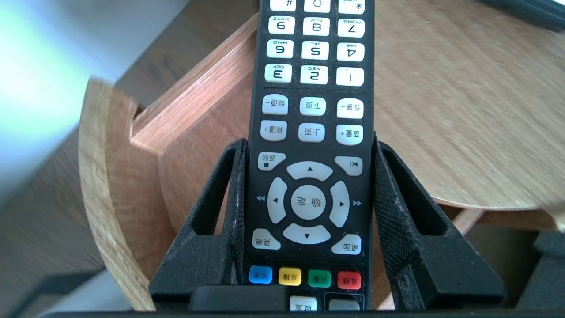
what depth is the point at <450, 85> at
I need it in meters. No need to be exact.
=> 0.25 m
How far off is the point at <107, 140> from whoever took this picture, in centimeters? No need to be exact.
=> 25 cm
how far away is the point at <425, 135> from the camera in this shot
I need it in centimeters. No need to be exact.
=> 24 cm
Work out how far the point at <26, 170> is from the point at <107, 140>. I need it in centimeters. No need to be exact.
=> 65 cm
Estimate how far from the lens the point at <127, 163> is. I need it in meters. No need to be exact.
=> 0.27 m
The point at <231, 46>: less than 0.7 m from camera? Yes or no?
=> Yes
